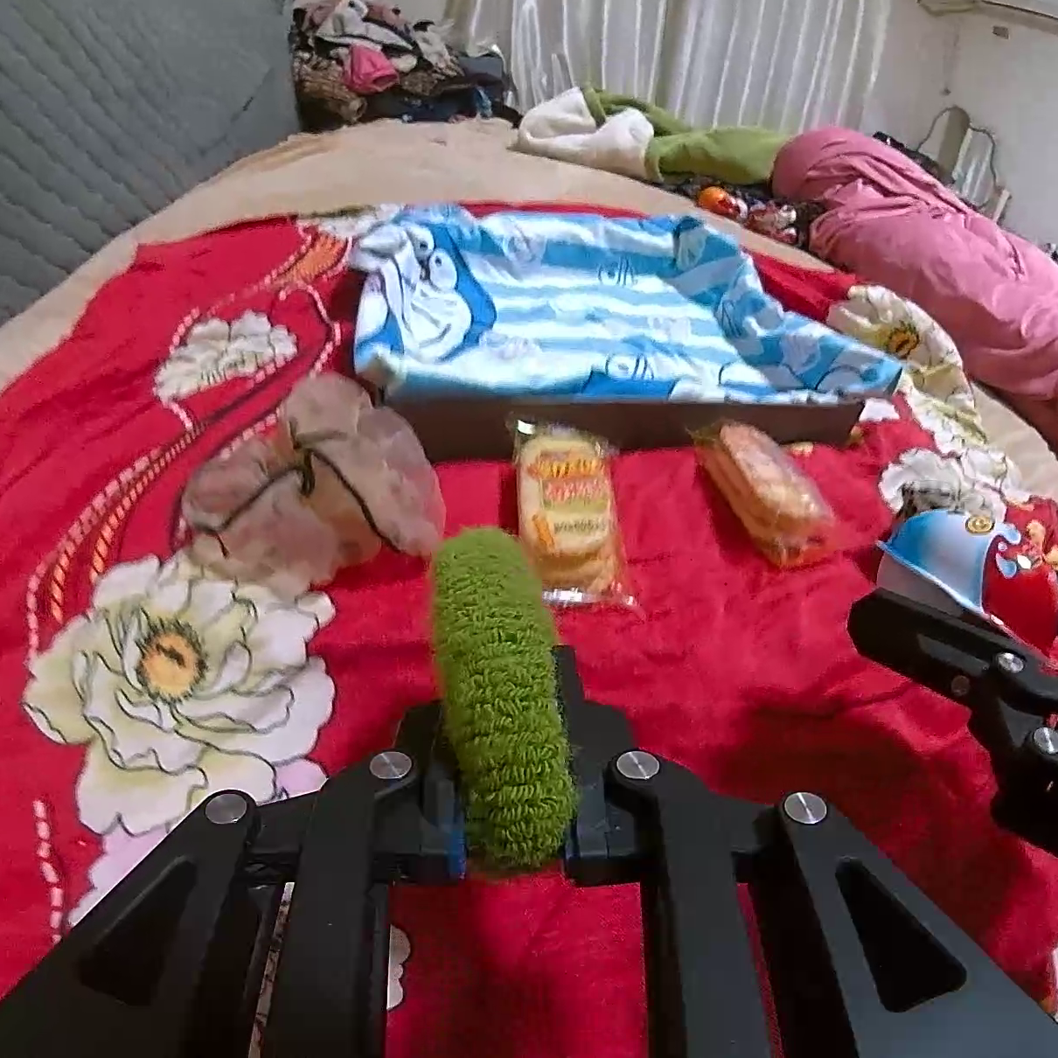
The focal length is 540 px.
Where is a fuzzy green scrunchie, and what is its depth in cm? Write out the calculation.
Position in the image: (498, 692)
Edges: (442, 706), (558, 693)
Size in pixels = sqrt((558 - 442)**2 + (706 - 693)**2) = 117 px
Real size ~ 1.8 cm
Depth = focal length * real size / size in pixels = 540 * 1.8 / 117 = 8.3 cm
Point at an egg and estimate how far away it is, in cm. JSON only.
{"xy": [966, 569], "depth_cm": 10.1}
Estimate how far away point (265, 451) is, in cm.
19.7
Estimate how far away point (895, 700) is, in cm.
17.3
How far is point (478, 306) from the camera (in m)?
0.379
